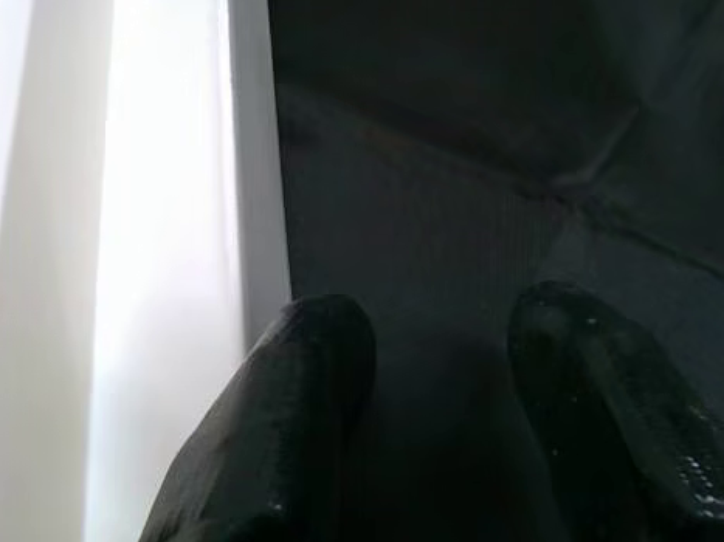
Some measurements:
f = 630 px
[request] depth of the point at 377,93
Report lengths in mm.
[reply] Approx. 162 millimeters
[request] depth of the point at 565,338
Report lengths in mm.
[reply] Approx. 79 millimeters
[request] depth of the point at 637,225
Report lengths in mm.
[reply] Approx. 138 millimeters
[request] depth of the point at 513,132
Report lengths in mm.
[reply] Approx. 153 millimeters
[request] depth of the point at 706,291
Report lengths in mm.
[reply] Approx. 130 millimeters
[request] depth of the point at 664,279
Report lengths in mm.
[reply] Approx. 132 millimeters
